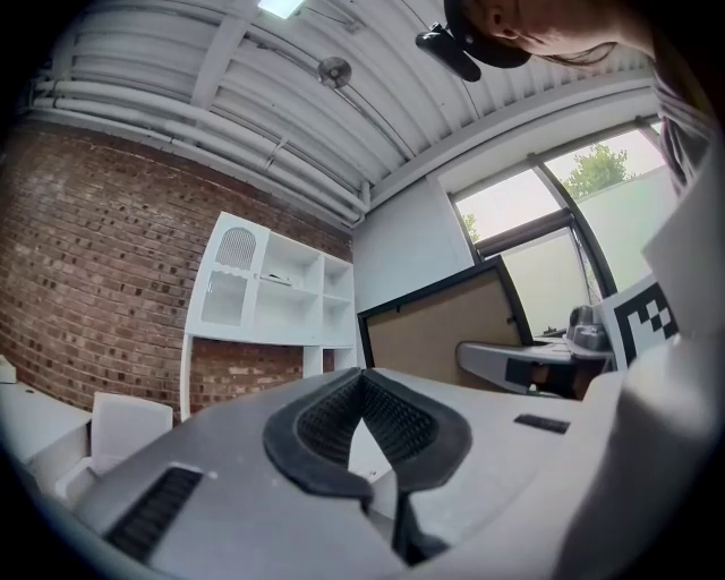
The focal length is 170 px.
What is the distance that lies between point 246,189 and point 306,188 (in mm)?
532

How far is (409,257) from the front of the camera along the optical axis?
1.458 meters

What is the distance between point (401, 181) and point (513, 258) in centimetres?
128.4

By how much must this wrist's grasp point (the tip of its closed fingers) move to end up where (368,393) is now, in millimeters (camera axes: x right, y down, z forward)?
(-4, 12, -15)

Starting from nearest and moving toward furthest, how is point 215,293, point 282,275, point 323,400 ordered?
point 323,400
point 215,293
point 282,275

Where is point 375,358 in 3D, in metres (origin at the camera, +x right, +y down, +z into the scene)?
(0.018, 0.099, 0.228)

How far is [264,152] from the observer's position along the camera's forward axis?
3.239ft

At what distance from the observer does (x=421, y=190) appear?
1.505 m

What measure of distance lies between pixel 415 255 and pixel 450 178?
90.0 cm

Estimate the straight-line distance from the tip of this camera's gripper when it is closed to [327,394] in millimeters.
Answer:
43

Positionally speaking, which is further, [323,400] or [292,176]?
[292,176]

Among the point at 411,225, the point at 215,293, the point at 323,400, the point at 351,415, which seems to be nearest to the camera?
the point at 323,400

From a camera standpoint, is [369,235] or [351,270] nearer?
[351,270]

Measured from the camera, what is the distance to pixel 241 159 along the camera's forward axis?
95.2 centimetres

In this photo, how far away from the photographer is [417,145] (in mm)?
1354

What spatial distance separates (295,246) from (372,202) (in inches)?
44.10

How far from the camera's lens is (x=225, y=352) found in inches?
32.60

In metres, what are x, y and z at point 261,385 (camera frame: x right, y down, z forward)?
(-0.648, 0.627, 0.913)

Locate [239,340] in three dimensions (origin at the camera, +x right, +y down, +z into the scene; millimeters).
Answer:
(-564, 241, 668)

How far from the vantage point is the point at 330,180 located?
1295 mm

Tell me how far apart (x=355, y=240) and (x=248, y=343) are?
157.2cm

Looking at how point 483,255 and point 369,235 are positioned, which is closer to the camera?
point 483,255

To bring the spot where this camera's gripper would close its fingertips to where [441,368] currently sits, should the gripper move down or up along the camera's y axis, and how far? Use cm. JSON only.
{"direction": "down", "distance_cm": 3.4}

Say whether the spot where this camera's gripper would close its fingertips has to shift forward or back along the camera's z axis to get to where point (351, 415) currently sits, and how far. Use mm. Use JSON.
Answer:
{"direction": "back", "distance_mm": 19}

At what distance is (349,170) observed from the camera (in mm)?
1608

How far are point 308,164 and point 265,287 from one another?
3.309ft

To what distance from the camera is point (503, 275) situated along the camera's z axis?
138mm
